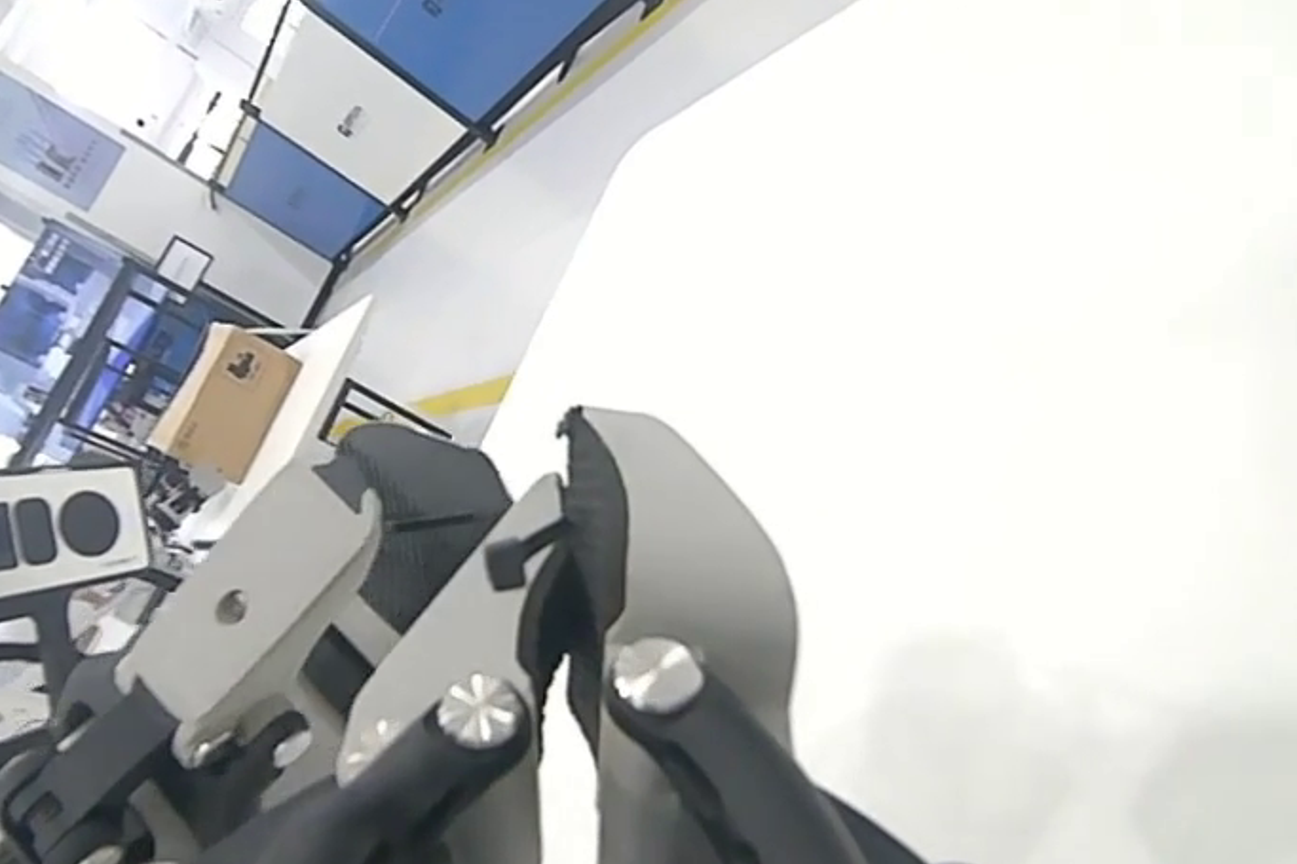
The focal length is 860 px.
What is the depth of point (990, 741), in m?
0.234
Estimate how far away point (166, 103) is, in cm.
513.4
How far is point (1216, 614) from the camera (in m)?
0.205
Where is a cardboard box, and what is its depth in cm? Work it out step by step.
Pixel: (240, 382)
Edge pixels: (191, 469), (263, 338)
Apparent size = √((263 − 191)² + (469 − 338)²) = 149 px
Physical size ≈ 29.6 cm
Distance = focal length × physical size ÷ apparent size = 860 × 29.6 ÷ 149 = 170.8 cm
